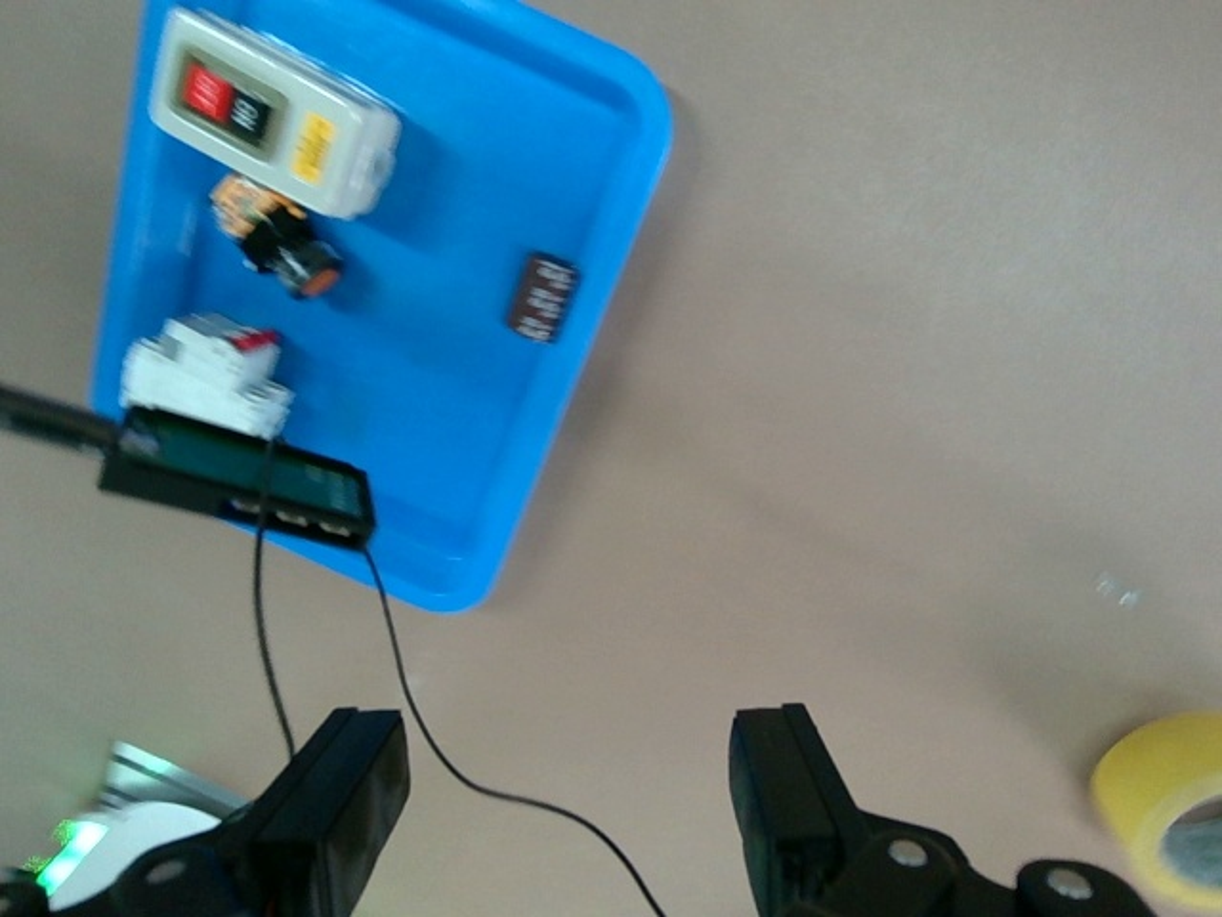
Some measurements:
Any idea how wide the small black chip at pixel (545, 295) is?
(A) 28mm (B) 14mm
(A) 28mm
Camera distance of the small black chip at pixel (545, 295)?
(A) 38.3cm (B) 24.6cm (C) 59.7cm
(A) 38.3cm
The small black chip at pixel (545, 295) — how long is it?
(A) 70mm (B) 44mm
(B) 44mm
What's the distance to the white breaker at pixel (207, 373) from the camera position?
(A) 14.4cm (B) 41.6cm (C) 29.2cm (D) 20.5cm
(B) 41.6cm
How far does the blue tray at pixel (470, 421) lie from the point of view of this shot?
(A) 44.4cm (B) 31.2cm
(A) 44.4cm
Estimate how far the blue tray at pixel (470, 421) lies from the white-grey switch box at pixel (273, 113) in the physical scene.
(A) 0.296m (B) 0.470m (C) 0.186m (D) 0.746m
(C) 0.186m
